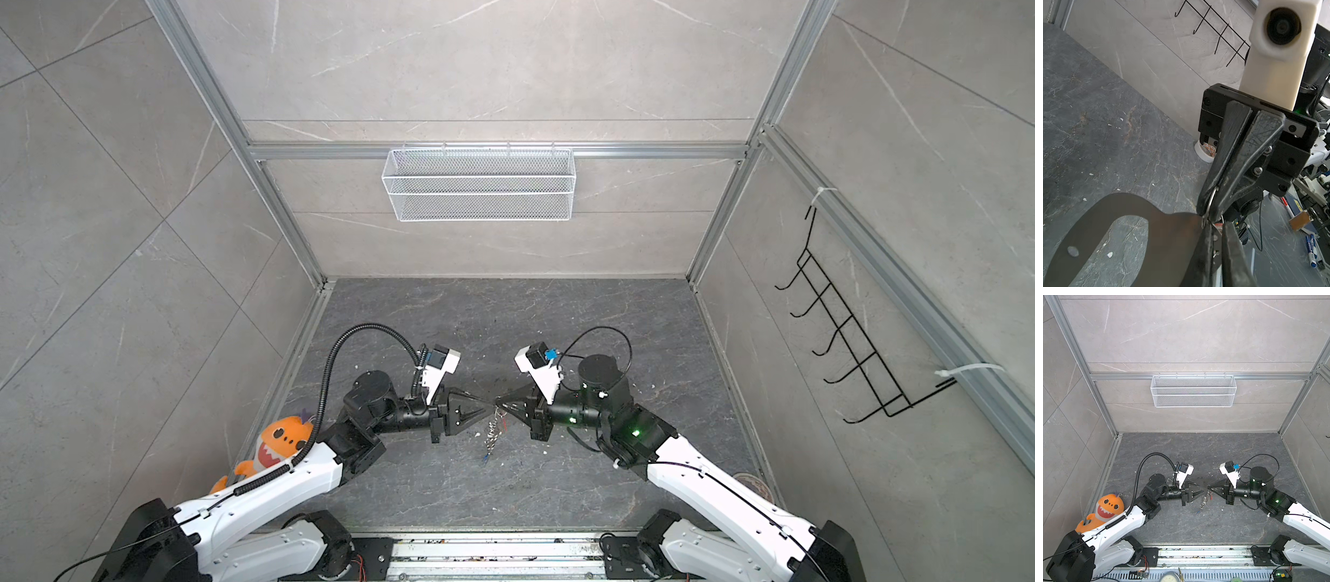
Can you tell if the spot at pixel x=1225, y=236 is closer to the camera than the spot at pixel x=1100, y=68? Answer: Yes
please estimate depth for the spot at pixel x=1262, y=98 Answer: 13.7 cm
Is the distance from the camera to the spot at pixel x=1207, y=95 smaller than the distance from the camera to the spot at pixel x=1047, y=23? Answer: Yes
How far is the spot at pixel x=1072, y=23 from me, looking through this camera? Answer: 71.1 cm
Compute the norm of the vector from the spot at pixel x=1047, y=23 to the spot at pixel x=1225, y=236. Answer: 82.9 cm
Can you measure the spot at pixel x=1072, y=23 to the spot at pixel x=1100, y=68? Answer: 22.2 cm
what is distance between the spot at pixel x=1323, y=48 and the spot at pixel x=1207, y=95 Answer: 12.8 cm
